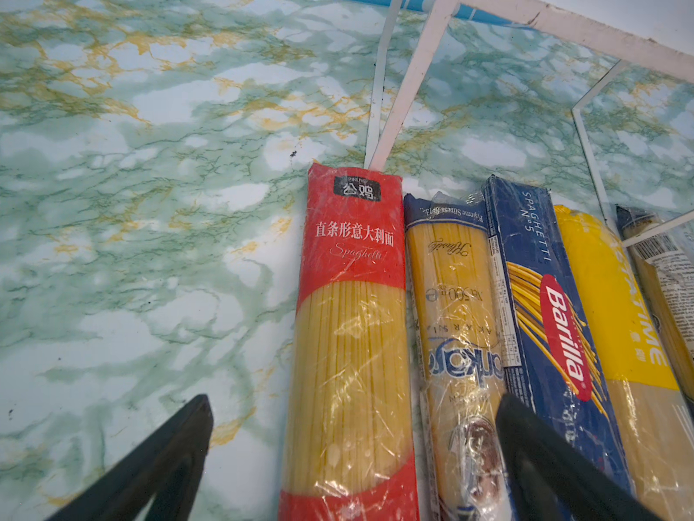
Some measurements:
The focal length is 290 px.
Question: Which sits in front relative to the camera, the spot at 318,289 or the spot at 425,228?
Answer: The spot at 318,289 is closer to the camera.

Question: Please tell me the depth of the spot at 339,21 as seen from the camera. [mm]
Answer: About 361 millimetres.

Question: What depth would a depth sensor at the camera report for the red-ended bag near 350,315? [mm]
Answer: 197 millimetres, roughly.

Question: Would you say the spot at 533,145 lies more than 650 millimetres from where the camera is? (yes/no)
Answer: no

